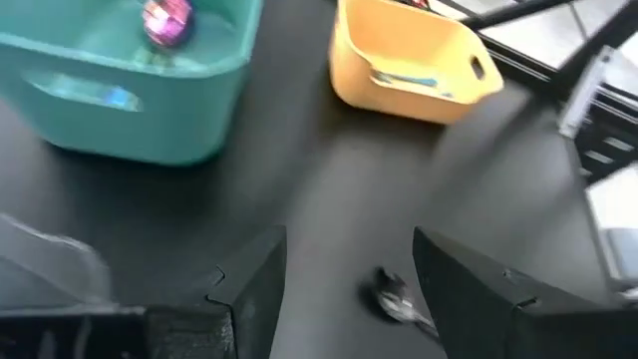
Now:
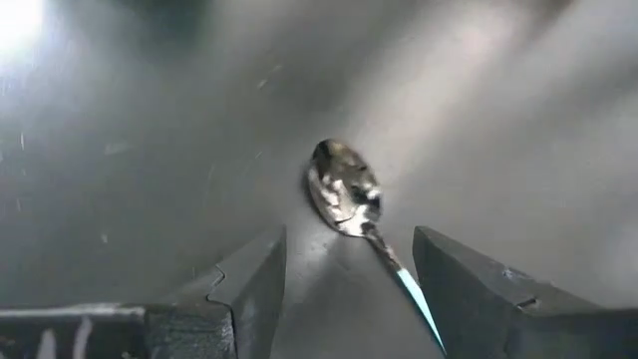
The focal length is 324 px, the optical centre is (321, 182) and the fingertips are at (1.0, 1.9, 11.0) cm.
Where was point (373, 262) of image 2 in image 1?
[423, 338]
